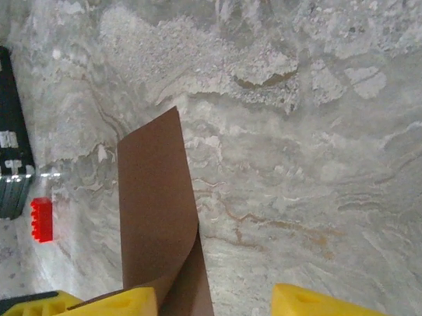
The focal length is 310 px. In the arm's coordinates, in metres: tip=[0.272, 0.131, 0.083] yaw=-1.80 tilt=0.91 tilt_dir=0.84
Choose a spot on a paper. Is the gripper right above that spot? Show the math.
Paper: at (155, 208)
Going straight down, the gripper lands at: (326, 255)
Gap right in the picture ≈ -0.138 m
Gap up in the picture ≈ 0.011 m
Picture right, in the arm's axes = (cos(yaw), sin(yaw)) = (cos(-1.80), sin(-1.80)) = (-0.227, -0.974)
Picture up, in the arm's axes = (-sin(yaw), cos(yaw)) = (0.974, -0.227)
Move = gap right × picture right + gap up × picture up = -0.138 × (-0.227, -0.974) + 0.011 × (0.974, -0.227) = (0.042, 0.132) m
New position = tip + move = (0.272, 0.131) + (0.042, 0.132) = (0.314, 0.263) m
Length of the move = √(0.042² + 0.132²) = 0.139 m
Lined up (within 0.02 m)? 0.139 ≥ 0.02, so no
